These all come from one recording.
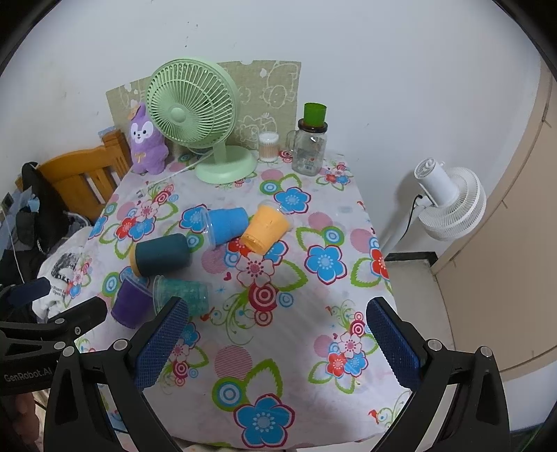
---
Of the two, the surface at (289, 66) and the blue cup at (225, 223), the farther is the surface at (289, 66).
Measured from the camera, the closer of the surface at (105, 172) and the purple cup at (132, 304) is the purple cup at (132, 304).
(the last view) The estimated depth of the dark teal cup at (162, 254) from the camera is 338 millimeters.
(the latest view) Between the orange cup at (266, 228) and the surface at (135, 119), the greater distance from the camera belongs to the surface at (135, 119).
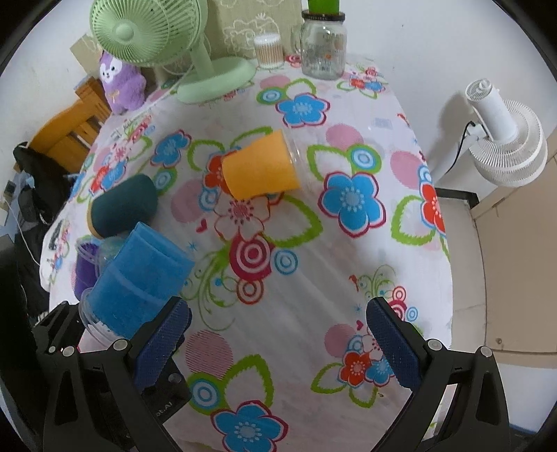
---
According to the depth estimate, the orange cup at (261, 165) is 199 millimeters from the camera.
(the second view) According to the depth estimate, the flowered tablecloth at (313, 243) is 225 millimeters from the camera.
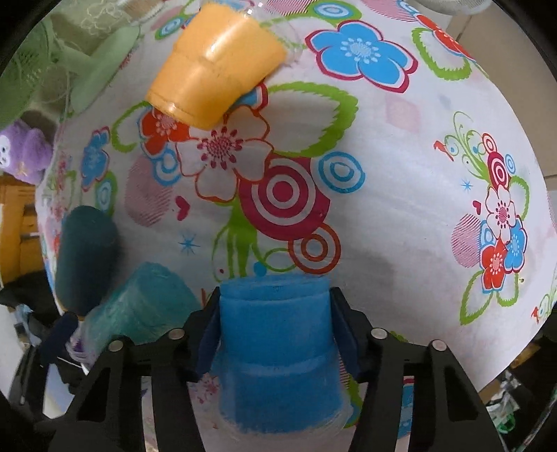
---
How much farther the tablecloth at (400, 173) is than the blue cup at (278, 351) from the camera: 30 millimeters.
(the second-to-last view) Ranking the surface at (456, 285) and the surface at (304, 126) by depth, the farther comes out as the surface at (456, 285).
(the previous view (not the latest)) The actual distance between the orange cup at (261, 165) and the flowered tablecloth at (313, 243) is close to 97 millimeters.
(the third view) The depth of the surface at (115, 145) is 159 millimeters.
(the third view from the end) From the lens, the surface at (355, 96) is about 485 millimeters away.
